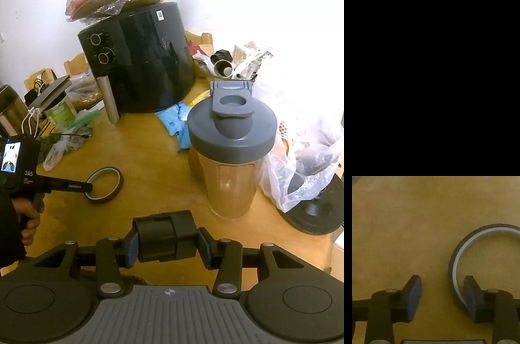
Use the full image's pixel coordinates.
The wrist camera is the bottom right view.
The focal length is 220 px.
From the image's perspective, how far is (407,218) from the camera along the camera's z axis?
199mm

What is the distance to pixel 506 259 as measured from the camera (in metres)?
0.179

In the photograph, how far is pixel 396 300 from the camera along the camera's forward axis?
0.360ft

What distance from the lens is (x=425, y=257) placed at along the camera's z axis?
0.600 ft

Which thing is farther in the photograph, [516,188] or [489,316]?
[516,188]

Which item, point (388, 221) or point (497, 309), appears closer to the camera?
point (497, 309)

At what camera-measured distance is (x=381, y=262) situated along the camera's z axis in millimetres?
182

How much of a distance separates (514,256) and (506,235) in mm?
21

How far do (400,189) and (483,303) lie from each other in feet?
0.506

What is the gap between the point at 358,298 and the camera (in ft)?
0.560

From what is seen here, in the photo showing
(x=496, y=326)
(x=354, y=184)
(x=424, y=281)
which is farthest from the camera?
(x=354, y=184)

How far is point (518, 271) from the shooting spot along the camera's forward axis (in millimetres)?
174

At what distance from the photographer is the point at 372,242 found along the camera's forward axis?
19.0cm

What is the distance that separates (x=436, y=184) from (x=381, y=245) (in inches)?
3.36

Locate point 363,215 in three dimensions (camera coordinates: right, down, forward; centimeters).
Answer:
(-7.1, -4.3, 20.2)

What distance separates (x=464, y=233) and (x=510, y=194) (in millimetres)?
68

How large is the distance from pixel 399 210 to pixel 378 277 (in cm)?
6.8

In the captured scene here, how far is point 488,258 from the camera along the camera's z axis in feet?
0.592

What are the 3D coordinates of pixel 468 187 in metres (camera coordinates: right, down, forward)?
(0.033, -0.074, 0.211)

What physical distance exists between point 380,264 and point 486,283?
0.090 meters

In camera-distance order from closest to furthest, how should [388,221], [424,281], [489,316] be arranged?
[489,316] → [424,281] → [388,221]

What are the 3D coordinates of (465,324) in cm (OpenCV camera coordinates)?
(2.3, 5.0, 16.1)

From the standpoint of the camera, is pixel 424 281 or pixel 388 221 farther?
pixel 388 221
